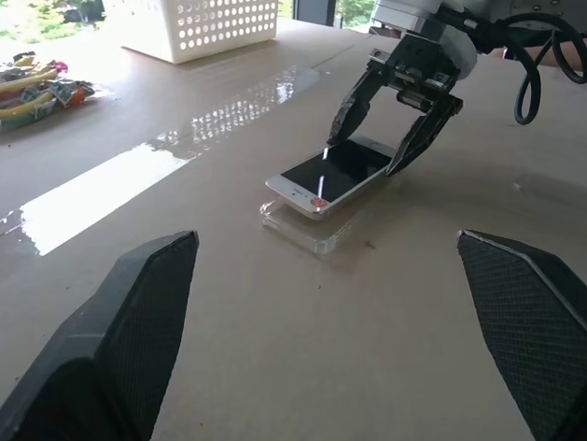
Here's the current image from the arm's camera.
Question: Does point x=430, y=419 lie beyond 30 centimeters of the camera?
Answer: No

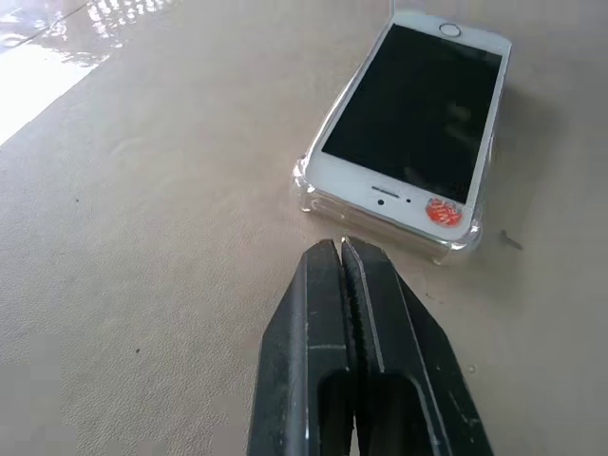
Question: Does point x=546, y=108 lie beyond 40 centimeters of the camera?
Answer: No

